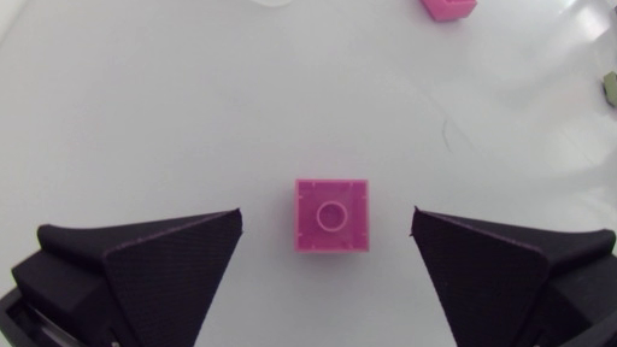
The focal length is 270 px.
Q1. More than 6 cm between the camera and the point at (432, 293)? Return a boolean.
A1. true

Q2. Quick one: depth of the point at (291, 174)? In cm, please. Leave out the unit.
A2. 14.0

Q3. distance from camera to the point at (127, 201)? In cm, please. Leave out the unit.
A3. 13.7

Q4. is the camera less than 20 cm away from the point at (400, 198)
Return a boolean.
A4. true

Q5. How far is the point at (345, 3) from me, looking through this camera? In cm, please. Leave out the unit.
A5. 15.8

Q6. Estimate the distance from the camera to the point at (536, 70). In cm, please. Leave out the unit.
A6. 15.2

